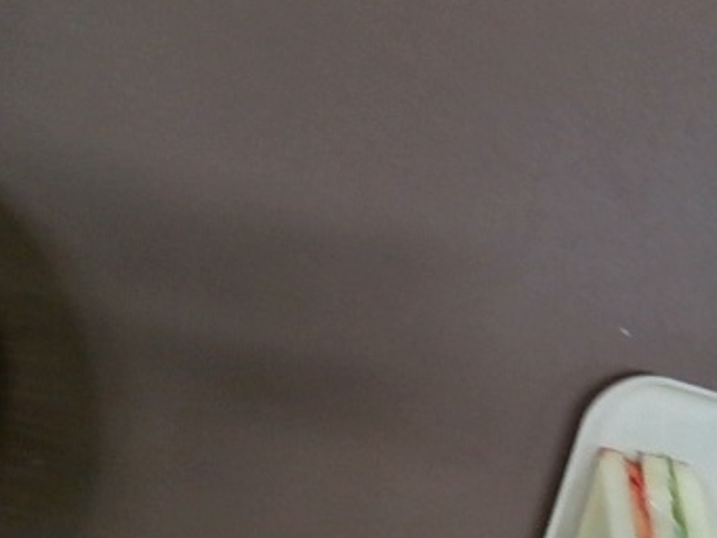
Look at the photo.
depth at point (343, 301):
39.6 centimetres
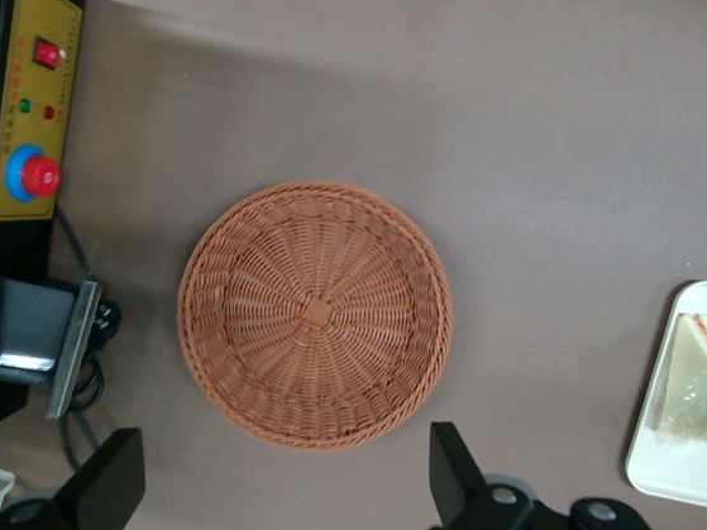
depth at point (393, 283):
55.2 centimetres
